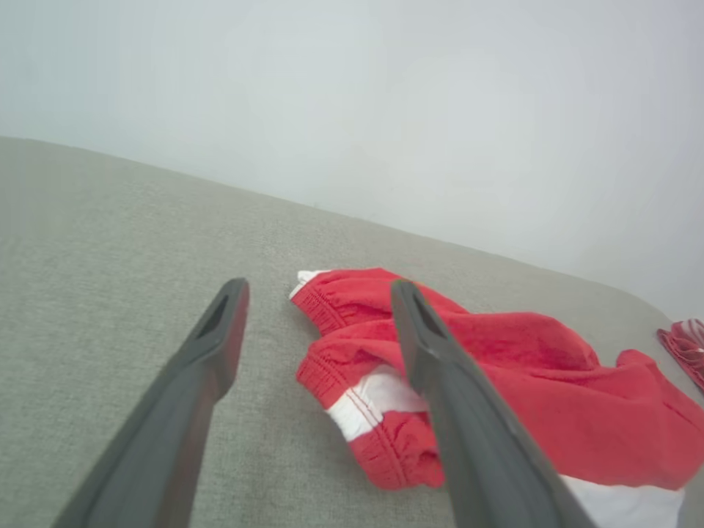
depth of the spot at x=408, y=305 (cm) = 9
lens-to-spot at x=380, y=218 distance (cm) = 67
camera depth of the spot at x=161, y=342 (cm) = 20
